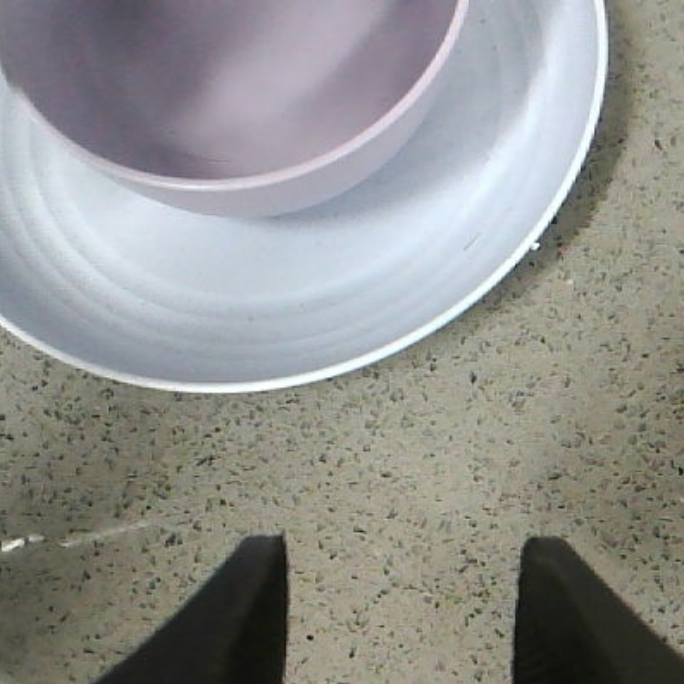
Which side of the image, right or left, is farther from the bowl at column 226, row 107?
Answer:
right
If the robot turned its wrist camera as little as possible so that the bowl at column 226, row 107 ended up dead centre, would it turn left or right?
Answer:
left
